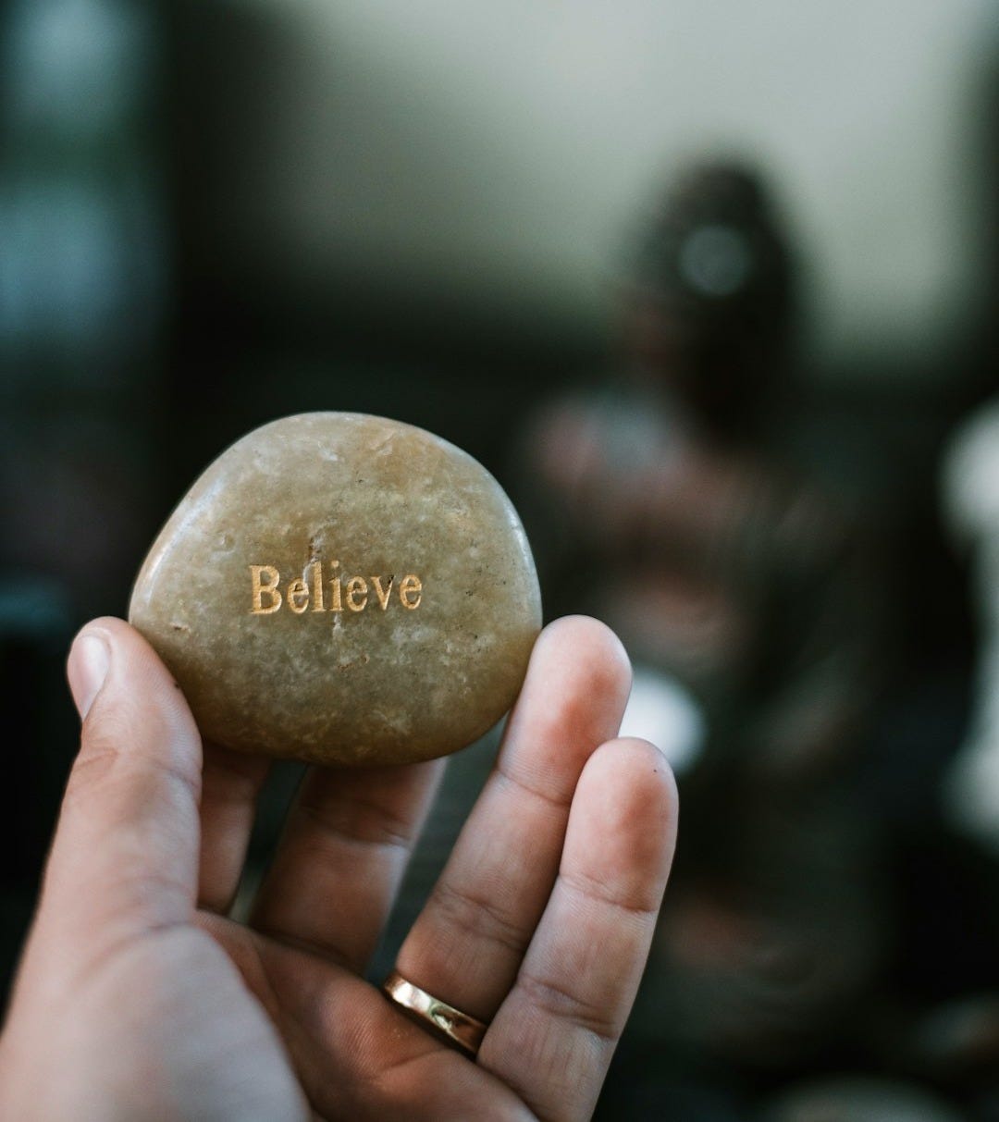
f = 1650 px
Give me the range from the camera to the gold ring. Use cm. 31.0
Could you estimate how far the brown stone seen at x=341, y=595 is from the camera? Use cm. 30.6
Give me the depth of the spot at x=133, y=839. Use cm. 27.4
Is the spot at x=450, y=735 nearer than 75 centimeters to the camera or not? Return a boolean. true
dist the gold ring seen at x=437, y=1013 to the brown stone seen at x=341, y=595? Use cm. 8.1
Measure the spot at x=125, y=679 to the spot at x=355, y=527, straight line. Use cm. 5.1
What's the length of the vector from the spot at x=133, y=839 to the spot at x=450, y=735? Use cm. 6.5
